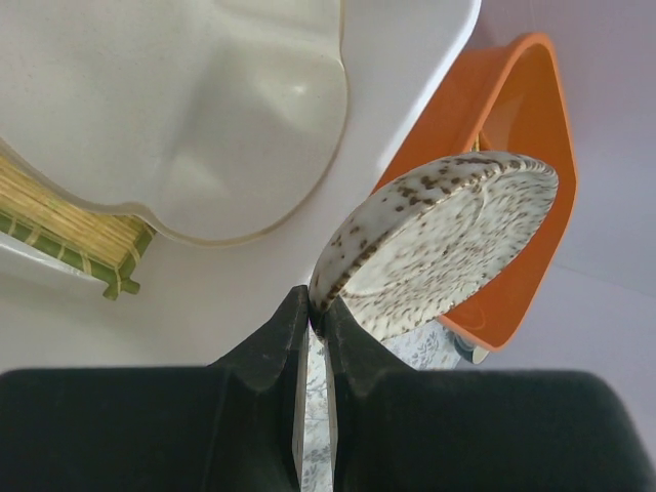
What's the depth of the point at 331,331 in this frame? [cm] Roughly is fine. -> 10 centimeters
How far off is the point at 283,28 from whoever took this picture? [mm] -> 227 millimeters
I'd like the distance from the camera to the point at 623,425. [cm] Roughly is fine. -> 3 centimeters
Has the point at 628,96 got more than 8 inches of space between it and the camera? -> Yep
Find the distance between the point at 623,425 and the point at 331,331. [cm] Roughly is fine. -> 8 centimeters
